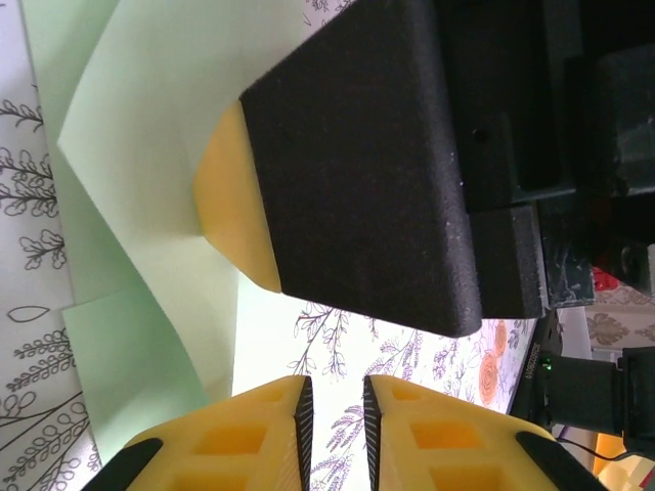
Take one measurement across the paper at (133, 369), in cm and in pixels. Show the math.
True span ~ 2.6 cm
Edge pixels: (82, 387), (185, 352)
Span in pixels = sqrt((185 - 82)**2 + (387 - 352)**2) = 109 px
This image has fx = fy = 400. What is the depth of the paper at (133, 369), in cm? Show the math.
Distance = focal length * true span / span in pixels = 400 * 2.6 / 109 = 9.5 cm
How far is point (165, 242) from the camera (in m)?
0.108
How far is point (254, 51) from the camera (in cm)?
13.6
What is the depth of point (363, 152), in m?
0.064
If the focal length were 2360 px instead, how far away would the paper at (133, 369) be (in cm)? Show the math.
Distance = focal length * true span / span in pixels = 2360 * 2.6 / 109 = 56.3 cm
